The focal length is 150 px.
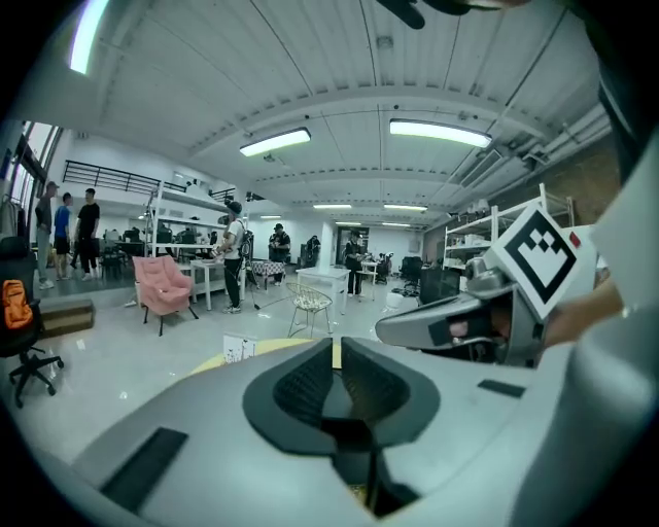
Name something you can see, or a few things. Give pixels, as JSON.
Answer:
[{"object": "pink armchair", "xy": [166, 288]}]

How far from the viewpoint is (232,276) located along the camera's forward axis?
209.1 centimetres

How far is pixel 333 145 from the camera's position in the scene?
92.33 inches

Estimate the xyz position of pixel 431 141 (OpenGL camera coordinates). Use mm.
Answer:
(1554, 1882, -1803)

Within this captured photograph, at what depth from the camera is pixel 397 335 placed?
5.42 inches

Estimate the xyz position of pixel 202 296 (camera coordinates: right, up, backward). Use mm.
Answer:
(-2576, -691, -2538)

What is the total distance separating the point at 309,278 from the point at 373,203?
12.119 feet

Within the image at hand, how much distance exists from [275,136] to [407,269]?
5.162 metres

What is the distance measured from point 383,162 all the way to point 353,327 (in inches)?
121.32

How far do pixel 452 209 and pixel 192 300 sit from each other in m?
7.107

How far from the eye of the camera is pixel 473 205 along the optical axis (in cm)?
235.7

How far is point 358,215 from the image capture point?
499.9 cm

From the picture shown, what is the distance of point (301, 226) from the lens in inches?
202.73

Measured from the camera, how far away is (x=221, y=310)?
7.193ft

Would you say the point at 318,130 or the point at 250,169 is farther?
the point at 250,169

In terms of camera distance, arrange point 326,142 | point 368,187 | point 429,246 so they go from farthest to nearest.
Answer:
point 429,246
point 368,187
point 326,142

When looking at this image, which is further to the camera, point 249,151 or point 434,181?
point 434,181

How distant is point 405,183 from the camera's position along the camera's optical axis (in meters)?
3.361
